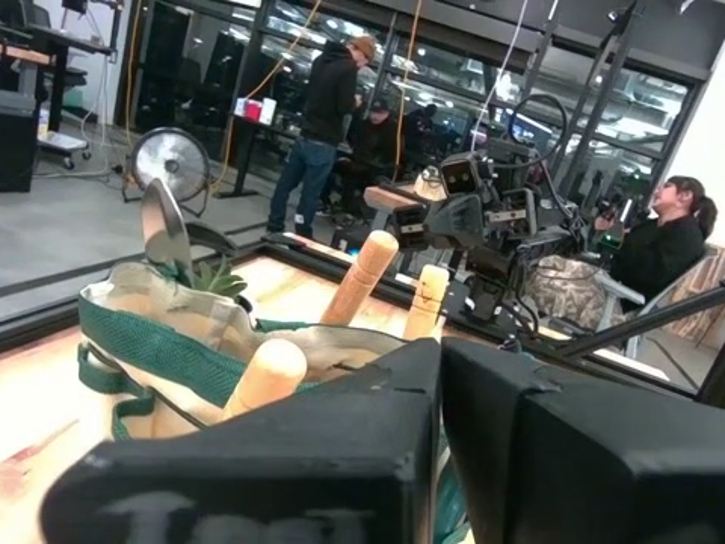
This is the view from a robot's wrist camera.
<question>how far away is the standing person at pixel x=325, y=129 from the camera in this shot</question>
<answer>3.62 m</answer>
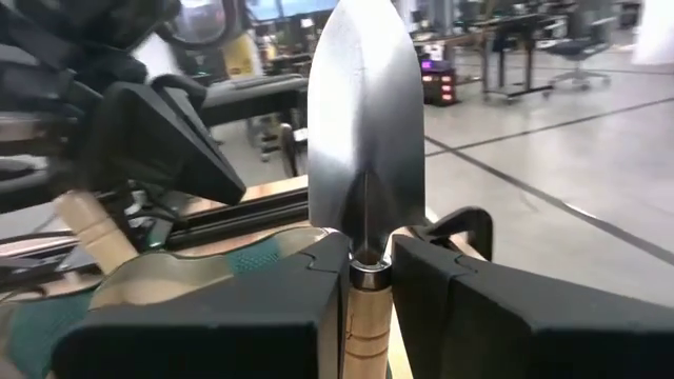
<question>how far away is the point at x=369, y=186 from the camera in this shot</question>
<answer>0.09 m</answer>
